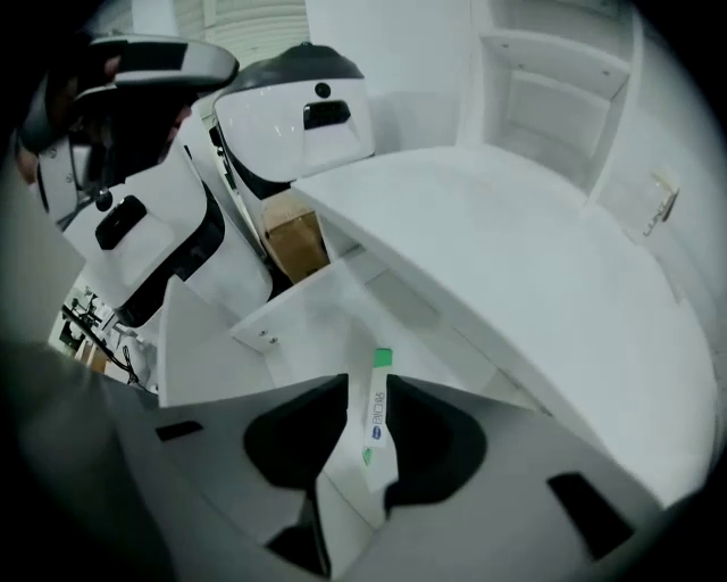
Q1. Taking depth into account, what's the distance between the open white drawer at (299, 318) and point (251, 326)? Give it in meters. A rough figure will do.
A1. about 0.08 m

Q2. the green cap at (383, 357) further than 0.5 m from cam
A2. no

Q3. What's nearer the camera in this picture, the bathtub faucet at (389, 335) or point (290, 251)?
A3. not in the image

